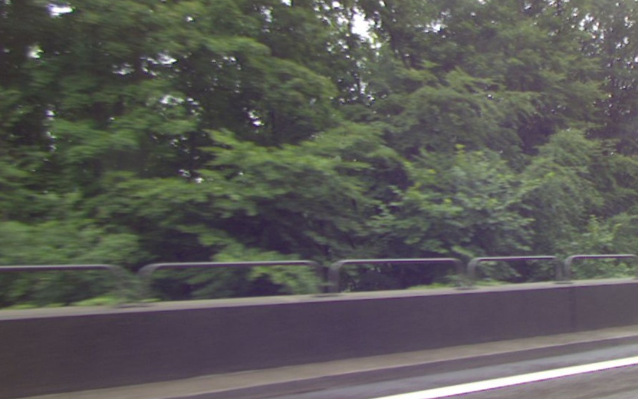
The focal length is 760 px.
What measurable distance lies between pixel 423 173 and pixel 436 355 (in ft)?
28.9

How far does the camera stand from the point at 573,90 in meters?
26.8

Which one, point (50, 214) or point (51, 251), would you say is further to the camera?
point (50, 214)

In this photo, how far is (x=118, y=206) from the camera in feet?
58.5

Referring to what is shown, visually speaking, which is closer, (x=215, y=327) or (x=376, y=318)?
(x=215, y=327)

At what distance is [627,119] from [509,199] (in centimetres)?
2345

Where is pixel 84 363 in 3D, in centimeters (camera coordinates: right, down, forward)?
(-208, 143, 724)

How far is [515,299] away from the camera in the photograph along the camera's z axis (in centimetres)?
1018

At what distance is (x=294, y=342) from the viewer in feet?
27.4

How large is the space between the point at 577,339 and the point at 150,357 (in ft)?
18.2

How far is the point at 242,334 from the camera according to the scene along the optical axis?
26.3 feet

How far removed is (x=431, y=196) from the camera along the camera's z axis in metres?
17.7

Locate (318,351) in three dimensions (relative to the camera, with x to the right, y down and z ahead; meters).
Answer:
(0.02, 1.64, 8.53)

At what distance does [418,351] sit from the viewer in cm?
899

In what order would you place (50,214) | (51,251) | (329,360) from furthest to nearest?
1. (50,214)
2. (51,251)
3. (329,360)

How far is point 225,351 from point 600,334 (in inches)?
215

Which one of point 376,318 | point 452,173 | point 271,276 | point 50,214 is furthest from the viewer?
point 452,173

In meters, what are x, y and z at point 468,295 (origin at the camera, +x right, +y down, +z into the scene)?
(1.95, 1.20, 9.74)

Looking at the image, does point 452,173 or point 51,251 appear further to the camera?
point 452,173

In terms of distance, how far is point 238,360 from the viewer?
26.3 ft

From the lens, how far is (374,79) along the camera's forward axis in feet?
71.9

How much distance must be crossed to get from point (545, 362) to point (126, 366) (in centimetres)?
478

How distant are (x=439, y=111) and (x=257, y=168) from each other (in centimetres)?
725
